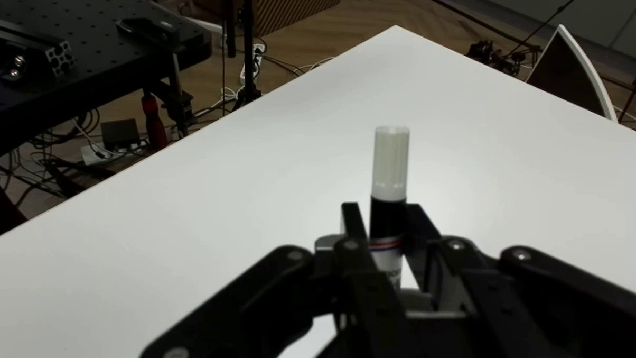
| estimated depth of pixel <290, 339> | 11.7 centimetres |
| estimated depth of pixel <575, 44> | 123.9 centimetres |
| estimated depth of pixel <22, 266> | 31.2 centimetres |
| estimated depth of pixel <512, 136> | 51.5 centimetres |
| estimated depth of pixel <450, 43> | 239.4 centimetres |
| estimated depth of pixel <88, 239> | 33.5 centimetres |
